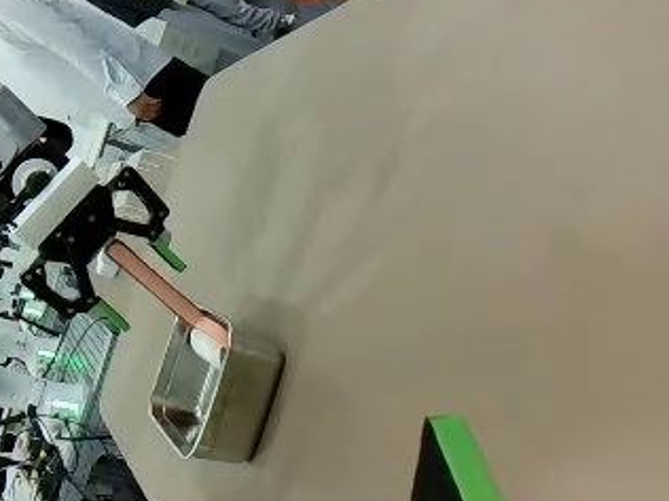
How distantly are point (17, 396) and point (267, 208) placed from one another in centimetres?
156.5

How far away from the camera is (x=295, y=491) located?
21.82 inches

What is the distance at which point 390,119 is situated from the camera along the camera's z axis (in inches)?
24.46

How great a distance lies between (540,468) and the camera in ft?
1.17

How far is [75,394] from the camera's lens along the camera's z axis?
210.9 centimetres

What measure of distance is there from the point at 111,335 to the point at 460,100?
1.85 m

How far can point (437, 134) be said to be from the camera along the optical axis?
1.800 feet

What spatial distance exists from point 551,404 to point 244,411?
0.32m

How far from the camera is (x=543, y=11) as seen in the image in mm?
472

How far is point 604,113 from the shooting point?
39.8cm

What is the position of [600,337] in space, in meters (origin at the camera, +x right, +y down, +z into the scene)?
(0.128, 0.041, 0.353)

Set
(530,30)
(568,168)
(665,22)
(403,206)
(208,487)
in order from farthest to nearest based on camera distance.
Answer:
(208,487) > (403,206) > (530,30) > (568,168) > (665,22)

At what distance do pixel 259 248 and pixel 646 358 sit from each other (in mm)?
514

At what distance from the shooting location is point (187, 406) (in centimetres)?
76.9

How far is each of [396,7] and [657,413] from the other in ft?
1.56

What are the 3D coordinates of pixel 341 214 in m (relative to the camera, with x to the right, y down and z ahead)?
(0.007, -0.030, 0.647)

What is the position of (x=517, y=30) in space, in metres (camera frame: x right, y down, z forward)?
(0.126, -0.145, 0.493)

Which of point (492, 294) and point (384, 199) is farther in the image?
point (384, 199)

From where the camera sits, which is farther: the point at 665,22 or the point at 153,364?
the point at 153,364

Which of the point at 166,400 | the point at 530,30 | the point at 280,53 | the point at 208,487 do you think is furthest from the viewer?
the point at 280,53

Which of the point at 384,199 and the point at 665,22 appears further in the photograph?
the point at 384,199

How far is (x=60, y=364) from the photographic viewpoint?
2632mm

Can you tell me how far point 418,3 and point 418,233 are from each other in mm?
231
